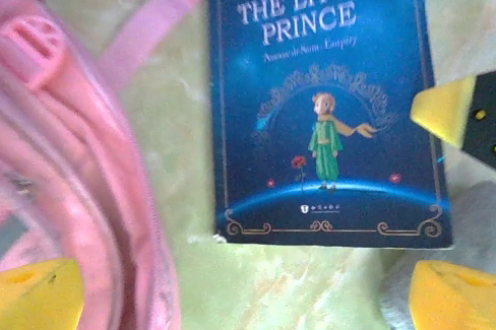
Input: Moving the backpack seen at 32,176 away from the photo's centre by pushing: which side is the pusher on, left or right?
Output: right
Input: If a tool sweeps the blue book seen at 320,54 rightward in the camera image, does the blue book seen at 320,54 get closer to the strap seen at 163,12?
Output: no
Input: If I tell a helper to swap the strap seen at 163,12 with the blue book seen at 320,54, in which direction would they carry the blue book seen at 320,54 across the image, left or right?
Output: left
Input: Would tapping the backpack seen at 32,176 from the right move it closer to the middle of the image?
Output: no
